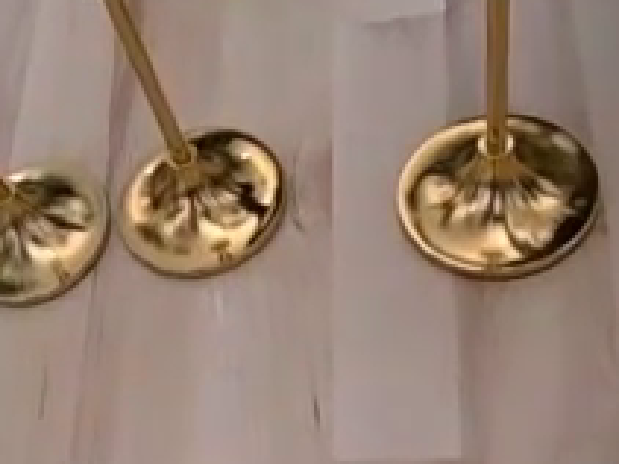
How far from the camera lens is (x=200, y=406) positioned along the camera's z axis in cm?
32.5

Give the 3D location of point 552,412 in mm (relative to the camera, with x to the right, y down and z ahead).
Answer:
(75, 57, 306)

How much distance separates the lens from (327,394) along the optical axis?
0.320 m

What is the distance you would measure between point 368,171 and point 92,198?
0.108m

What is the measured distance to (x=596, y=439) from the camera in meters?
0.299

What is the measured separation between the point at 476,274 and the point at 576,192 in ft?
0.141

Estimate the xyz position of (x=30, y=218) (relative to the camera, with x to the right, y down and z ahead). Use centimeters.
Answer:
(-11.0, -0.6, 36.8)

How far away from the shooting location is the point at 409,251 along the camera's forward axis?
34.7 centimetres

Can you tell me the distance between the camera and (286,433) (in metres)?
0.315

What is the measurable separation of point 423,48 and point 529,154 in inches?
2.98

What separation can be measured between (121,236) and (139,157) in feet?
0.129

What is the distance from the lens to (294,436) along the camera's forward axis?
314mm

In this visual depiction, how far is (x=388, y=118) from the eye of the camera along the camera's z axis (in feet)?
1.255

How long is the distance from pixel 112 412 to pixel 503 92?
16.6 centimetres

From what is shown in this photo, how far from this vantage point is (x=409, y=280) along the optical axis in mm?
340

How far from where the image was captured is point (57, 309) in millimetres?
358

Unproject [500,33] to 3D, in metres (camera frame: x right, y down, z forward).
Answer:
(0.051, -0.054, 0.285)
